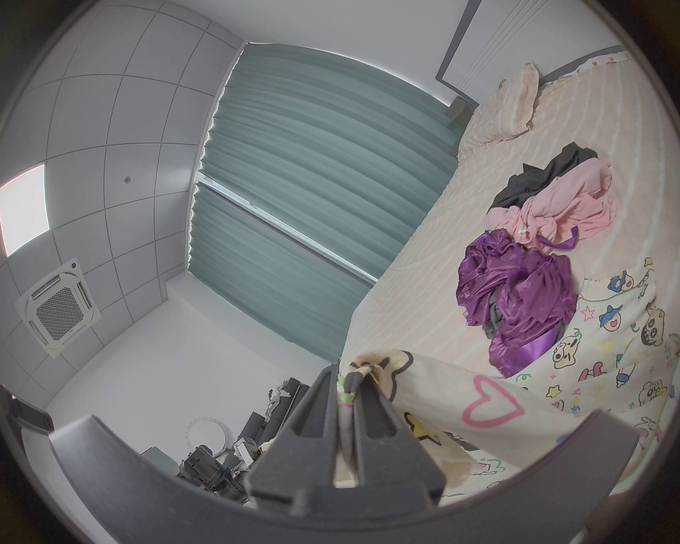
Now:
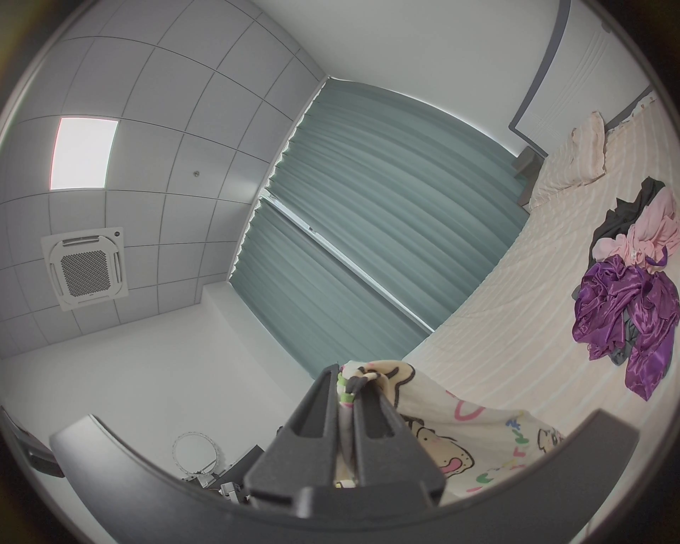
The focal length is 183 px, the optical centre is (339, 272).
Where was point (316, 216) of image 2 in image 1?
[253, 190]
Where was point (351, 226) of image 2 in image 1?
[288, 194]
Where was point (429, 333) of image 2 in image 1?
[373, 283]
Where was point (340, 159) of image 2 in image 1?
[267, 129]
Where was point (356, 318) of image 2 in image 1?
[310, 280]
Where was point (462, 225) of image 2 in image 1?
[394, 179]
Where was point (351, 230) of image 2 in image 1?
[288, 198]
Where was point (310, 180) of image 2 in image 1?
[240, 155]
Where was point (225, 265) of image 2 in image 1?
[180, 256]
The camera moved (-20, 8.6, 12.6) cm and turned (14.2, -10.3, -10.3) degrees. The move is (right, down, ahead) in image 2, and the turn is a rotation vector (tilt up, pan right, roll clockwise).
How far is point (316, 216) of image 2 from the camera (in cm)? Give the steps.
Match in image 1: (253, 190)
Lens distortion: too large to triangulate
Depth by eye ≈ 192.1 cm
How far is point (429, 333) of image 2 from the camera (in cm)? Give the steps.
Match in image 1: (373, 283)
Lens distortion: too large to triangulate
Depth by eye ≈ 155.4 cm
